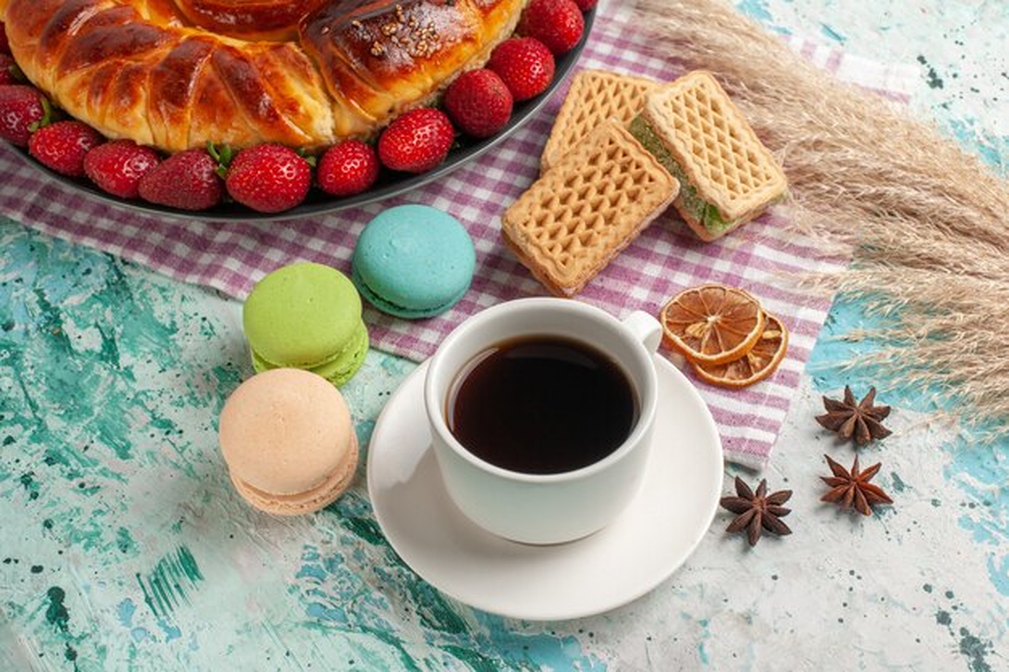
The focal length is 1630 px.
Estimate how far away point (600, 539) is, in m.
0.627
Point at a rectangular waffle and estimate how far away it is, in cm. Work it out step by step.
Location: (587, 208)
Edges: (526, 266), (647, 152)
Apparent span = √((647 − 526)² + (266 − 152)²) = 166 px
Physical span ≈ 7.6 cm
Distance from the camera = focal length × physical span / apparent span = 1630 × 7.6 / 166 = 74.6 cm
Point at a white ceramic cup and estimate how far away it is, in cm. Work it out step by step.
Location: (543, 492)
Edges: (518, 540), (573, 302)
Apparent span = √((573 − 518)² + (540 − 302)²) = 244 px
Physical span ≈ 9.0 cm
Distance from the camera = focal length × physical span / apparent span = 1630 × 9.0 / 244 = 60.1 cm
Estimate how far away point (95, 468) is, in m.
0.705
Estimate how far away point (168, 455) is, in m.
0.707
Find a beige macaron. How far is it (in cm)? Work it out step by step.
Location: (289, 442)
Edges: (263, 373), (311, 511)
Apparent span = √((311 − 263)² + (511 − 373)²) = 146 px
Physical span ≈ 5.9 cm
Distance from the camera = focal length × physical span / apparent span = 1630 × 5.9 / 146 = 65.9 cm
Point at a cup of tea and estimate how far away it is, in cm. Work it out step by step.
Location: (543, 414)
Edges: (502, 534), (585, 305)
Apparent span = √((585 − 502)² + (534 − 305)²) = 244 px
Physical span ≈ 9.0 cm
Distance from the camera = focal length × physical span / apparent span = 1630 × 9.0 / 244 = 60.1 cm
